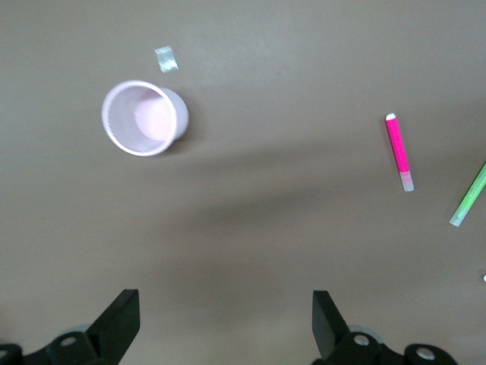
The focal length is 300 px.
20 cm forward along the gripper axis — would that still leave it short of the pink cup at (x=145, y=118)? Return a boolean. True
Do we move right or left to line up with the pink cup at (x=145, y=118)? My answer: left.
